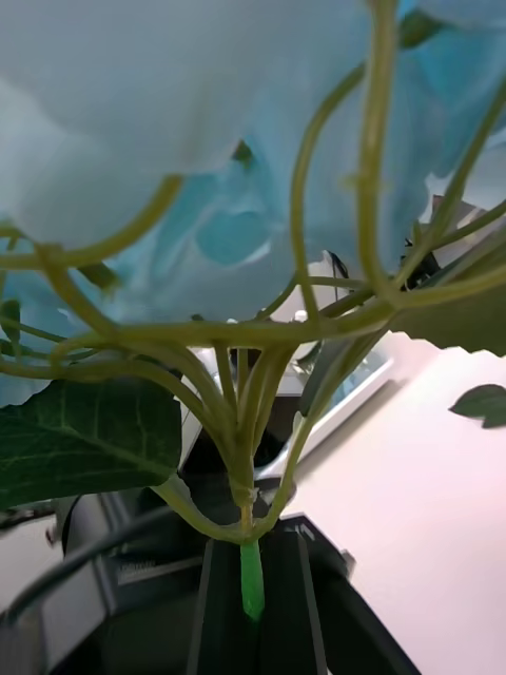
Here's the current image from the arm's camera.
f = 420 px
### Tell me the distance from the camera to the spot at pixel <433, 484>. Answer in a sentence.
The range from the camera to the spot at pixel <433, 484> is 18.2 in.

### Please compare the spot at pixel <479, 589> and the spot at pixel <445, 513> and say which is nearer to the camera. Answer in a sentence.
When the spot at pixel <479, 589> and the spot at pixel <445, 513> are compared by distance to the camera, the closer is the spot at pixel <479, 589>.

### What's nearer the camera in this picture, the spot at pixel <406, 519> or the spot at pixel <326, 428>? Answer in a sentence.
Comparing the spot at pixel <406, 519> and the spot at pixel <326, 428>, the smaller distance from the camera belongs to the spot at pixel <406, 519>.

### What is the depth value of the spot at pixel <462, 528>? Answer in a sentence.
The camera sees the spot at pixel <462, 528> at a depth of 15.7 in.

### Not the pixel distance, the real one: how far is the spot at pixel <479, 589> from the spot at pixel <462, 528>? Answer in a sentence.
The spot at pixel <462, 528> lies at a distance from the spot at pixel <479, 589> of about 2.4 in.

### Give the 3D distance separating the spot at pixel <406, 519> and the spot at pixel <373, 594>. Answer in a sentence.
Between the spot at pixel <406, 519> and the spot at pixel <373, 594>, the distance is 3.4 in.

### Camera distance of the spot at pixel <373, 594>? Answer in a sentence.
Looking through the camera, the spot at pixel <373, 594> is about 15.5 in away.

